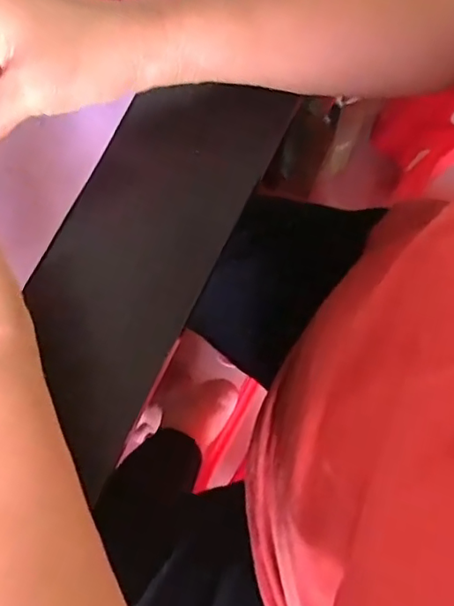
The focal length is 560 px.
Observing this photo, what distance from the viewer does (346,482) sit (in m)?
0.29

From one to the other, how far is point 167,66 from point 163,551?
1.323 feet

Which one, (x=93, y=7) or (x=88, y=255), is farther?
(x=88, y=255)

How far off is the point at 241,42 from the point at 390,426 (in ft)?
0.65

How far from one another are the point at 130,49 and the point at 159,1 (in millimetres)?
40

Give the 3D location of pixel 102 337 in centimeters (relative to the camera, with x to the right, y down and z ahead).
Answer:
(-11.9, 3.1, 53.2)

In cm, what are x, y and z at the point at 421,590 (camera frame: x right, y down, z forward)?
(6.8, 9.9, 22.5)

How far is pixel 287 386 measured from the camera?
420mm

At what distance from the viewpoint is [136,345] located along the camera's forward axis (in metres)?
0.55

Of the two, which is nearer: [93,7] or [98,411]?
[93,7]

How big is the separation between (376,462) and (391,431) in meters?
0.02

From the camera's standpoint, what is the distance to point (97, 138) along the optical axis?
0.32 meters

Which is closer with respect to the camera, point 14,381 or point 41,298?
point 14,381

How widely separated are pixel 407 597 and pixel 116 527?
0.32m

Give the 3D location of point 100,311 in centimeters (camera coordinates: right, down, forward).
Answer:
(-12.2, 0.7, 52.8)

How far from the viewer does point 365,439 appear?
0.29 meters

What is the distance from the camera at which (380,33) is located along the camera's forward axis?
289mm

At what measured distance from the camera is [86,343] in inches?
20.69

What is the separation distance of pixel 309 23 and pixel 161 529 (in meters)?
0.42

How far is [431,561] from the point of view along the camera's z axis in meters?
0.23

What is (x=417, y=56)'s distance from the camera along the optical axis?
310 mm
